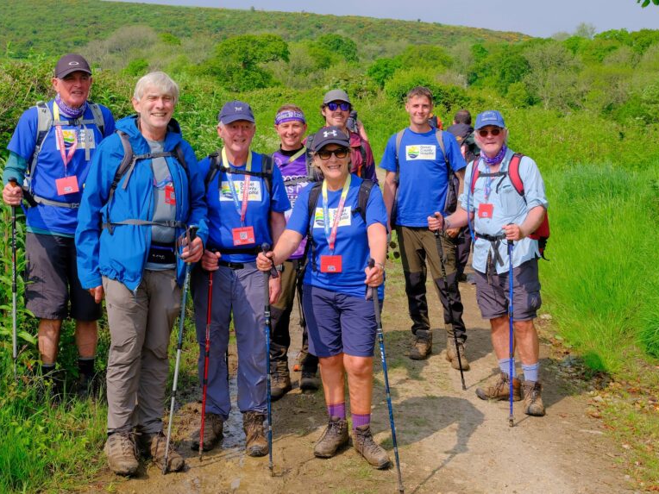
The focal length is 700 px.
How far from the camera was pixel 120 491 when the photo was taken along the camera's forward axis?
419cm

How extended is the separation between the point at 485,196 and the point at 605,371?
2275mm

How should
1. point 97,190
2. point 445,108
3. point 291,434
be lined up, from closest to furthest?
point 97,190
point 291,434
point 445,108

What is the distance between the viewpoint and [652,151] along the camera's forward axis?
1535 centimetres

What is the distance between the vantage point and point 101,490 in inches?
165

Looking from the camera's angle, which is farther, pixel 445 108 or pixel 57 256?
pixel 445 108

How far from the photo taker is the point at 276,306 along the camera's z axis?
588 centimetres

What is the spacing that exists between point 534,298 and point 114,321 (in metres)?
3.23

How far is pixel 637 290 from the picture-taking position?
743 cm

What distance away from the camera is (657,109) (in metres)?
27.5

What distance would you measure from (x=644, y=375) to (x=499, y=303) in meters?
1.79

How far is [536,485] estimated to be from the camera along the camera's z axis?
14.7 feet

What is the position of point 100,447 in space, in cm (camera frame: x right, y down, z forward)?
(-153, 135, 465)

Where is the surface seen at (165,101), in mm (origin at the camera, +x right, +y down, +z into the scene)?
(-1020, -905, 4308)

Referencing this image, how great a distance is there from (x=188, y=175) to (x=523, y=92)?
53261mm

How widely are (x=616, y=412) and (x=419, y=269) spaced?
2.12 metres

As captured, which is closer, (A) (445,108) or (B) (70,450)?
(B) (70,450)

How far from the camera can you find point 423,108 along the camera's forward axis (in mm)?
6472

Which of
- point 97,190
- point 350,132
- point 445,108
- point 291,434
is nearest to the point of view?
point 97,190

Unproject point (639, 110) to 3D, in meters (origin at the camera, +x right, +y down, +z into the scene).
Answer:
(15.03, -6.61, 33.94)

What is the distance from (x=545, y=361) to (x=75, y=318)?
4471 mm

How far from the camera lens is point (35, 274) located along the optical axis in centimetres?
494

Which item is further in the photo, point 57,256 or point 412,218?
point 412,218
